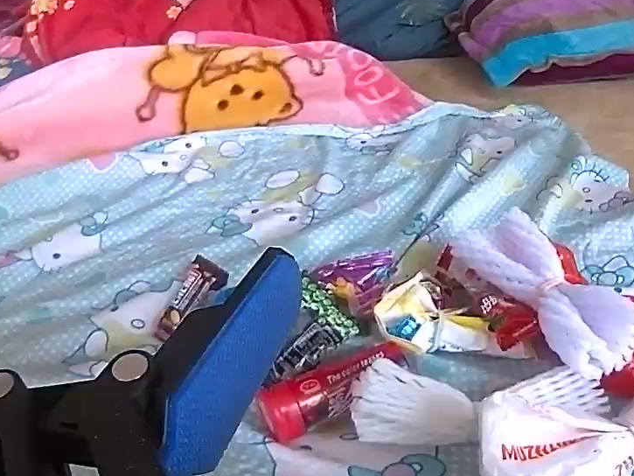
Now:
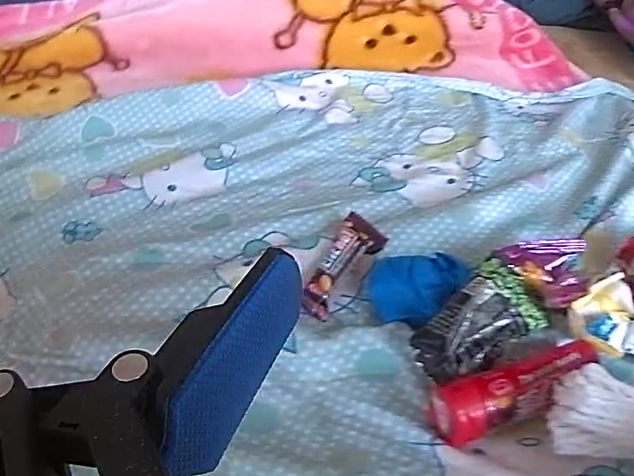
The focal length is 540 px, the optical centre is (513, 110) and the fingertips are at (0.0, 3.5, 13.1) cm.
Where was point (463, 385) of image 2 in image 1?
[278, 389]
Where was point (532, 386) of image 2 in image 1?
[340, 385]
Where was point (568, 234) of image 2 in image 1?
[391, 249]
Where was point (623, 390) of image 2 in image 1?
[418, 381]
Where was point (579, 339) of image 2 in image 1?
[386, 341]
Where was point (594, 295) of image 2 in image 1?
[395, 300]
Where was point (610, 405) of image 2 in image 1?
[399, 394]
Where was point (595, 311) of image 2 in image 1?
[398, 314]
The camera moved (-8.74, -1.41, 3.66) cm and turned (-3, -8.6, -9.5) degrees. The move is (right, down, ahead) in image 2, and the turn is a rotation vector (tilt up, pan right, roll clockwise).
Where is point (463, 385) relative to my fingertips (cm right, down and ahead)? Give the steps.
In image 1: (278, 389)
Lens distortion: too large to triangulate
Estimated depth ≈ 23.2 cm
Right of the camera ≈ -2.4 cm
Down from the camera ≈ 13.1 cm
From the fingertips = (right, down, depth) − fingertips = (-2.4, 13.1, 23.2) − (0.0, 3.5, 13.1) = (-2.4, 9.6, 10.1) cm
Between the fingers? no
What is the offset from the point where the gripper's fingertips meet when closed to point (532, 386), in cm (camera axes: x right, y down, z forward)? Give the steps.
In image 1: (340, 385)
Lens distortion: too large to triangulate
Estimated depth ≈ 24.2 cm
Right of the camera ≈ 1.0 cm
Down from the camera ≈ 13.6 cm
From the fingertips = (right, down, depth) − fingertips = (1.0, 13.6, 24.2) − (0.0, 3.5, 13.1) = (1.0, 10.1, 11.1) cm
Between the fingers? no
